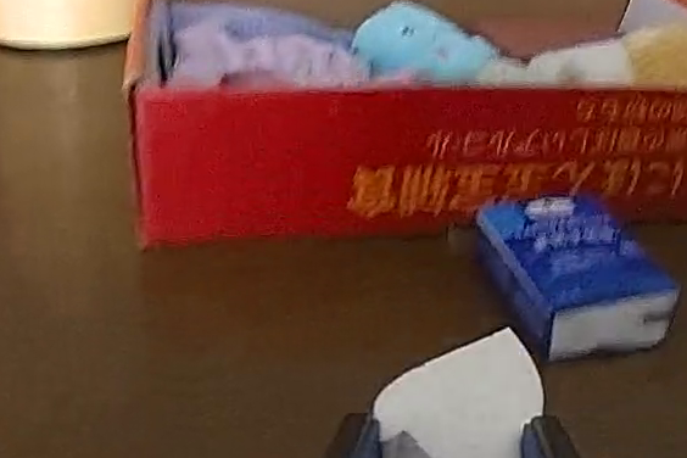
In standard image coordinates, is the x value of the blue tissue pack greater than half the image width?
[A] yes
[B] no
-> [A] yes
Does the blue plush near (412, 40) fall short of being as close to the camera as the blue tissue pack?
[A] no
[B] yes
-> [B] yes
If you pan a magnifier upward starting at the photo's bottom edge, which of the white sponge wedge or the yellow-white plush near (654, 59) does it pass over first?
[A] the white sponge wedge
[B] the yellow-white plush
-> [A] the white sponge wedge
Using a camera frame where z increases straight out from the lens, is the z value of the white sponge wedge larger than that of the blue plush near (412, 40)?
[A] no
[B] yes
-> [A] no
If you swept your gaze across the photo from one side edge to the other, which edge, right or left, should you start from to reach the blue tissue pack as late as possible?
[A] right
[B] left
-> [B] left
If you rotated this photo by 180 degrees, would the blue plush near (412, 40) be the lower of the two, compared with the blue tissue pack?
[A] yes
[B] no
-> [A] yes
